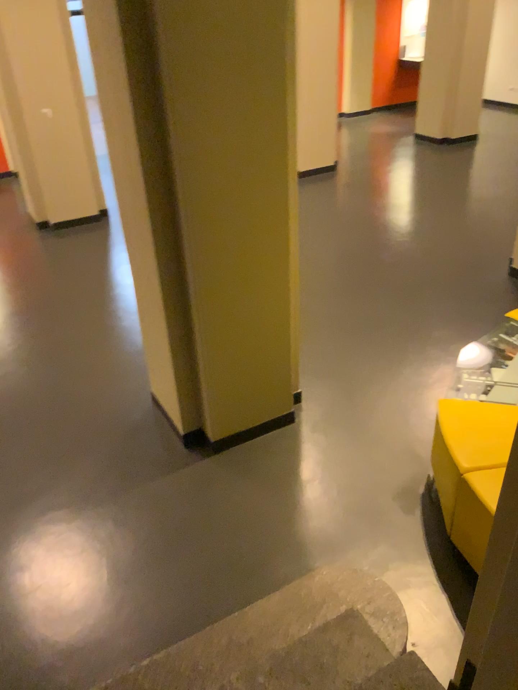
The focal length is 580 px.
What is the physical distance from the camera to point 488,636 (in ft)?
4.03

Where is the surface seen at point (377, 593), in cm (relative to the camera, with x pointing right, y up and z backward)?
(49, -105, -237)

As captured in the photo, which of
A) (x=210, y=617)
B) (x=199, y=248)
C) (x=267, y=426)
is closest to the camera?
(x=210, y=617)

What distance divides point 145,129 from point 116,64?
0.28 m

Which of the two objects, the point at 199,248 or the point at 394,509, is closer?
the point at 199,248

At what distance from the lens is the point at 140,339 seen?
144 inches

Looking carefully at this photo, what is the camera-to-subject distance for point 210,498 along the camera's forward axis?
304cm

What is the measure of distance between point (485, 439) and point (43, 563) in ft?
6.99

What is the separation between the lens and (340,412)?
358cm

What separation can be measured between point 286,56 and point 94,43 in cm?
84

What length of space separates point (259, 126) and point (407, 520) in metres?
2.01

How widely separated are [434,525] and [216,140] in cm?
209

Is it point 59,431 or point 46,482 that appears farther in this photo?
point 59,431

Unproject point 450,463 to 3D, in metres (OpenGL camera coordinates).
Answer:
(0.86, -0.57, -2.58)

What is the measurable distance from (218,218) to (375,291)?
8.33 feet

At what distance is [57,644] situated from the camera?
240 cm

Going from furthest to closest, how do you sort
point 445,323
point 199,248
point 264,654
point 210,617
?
point 445,323 → point 199,248 → point 210,617 → point 264,654

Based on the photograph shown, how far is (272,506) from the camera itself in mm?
2967

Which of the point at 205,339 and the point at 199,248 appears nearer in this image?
the point at 199,248

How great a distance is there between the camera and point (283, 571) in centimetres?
262

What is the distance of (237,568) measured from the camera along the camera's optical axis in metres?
2.65

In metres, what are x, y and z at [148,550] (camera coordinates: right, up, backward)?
(-0.53, -1.02, -2.78)

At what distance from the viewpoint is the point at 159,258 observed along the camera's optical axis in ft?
9.22
